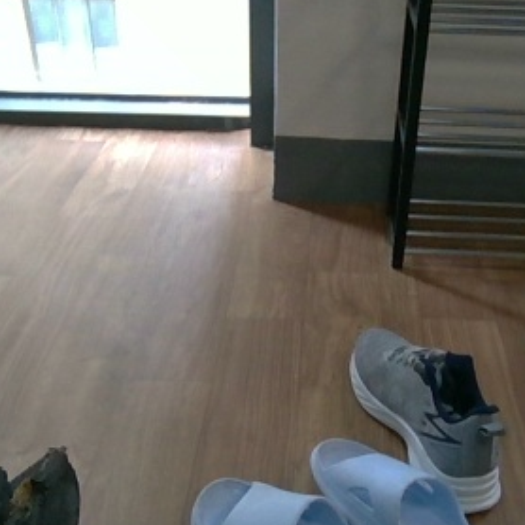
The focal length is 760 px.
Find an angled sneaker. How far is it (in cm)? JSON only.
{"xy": [420, 391], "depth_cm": 78.0}
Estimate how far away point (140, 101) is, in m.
1.73
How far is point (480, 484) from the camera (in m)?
0.75
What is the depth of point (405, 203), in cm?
114.6
